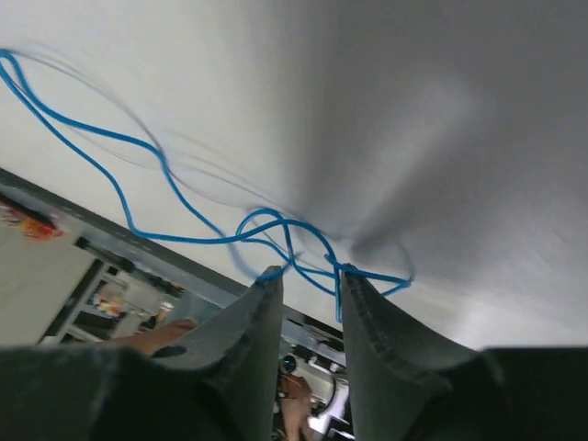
(1) Of the surface at (8, 125) and the surface at (58, 284), which is a longer way from the camera?
Solution: The surface at (58, 284)
(2) Of the surface at (85, 322) and the surface at (21, 174), which one is farther from the camera?
Solution: The surface at (85, 322)
(3) how far away is the surface at (440, 141) from the camera in this shot
Solution: Around 6.9 cm
(4) Is the surface at (91, 213) less than 30 cm from the camera? Return a boolean.
Solution: False
(5) Guess how far the surface at (361, 361) is from the lens.
Solution: Around 8.3 cm
